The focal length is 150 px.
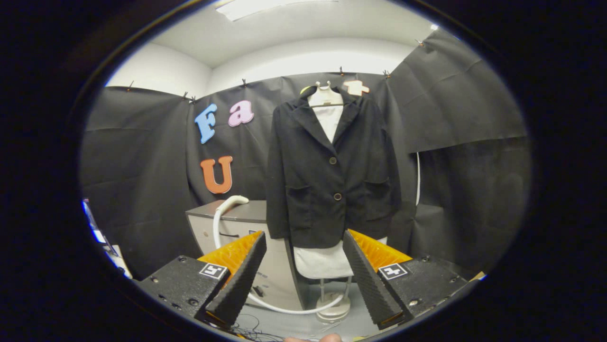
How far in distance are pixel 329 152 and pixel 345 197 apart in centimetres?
17.1

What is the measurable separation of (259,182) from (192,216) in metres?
0.509

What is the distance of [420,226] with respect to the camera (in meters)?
0.809

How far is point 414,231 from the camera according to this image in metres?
0.858

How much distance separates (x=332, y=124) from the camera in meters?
0.508

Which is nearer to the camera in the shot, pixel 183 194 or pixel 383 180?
pixel 383 180

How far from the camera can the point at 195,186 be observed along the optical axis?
0.953 meters

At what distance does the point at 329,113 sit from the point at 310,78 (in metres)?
0.733

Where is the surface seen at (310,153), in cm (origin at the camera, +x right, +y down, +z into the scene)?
(1.0, -7.0, 49.3)

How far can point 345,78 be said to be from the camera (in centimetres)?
95.3

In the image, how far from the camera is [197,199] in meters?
0.988

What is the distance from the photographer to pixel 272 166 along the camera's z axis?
0.505 meters

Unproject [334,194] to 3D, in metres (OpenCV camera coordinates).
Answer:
(0.082, 0.077, 0.470)

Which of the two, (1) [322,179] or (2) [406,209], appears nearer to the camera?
(1) [322,179]

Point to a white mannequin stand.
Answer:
(333,309)

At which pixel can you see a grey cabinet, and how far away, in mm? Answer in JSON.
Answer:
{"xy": [246, 223], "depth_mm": 512}

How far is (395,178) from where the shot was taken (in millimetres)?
504

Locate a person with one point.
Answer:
[331, 339]

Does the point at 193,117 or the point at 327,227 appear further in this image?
the point at 193,117

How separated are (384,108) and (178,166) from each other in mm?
1671

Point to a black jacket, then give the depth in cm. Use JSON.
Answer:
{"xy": [329, 171], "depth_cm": 48.0}
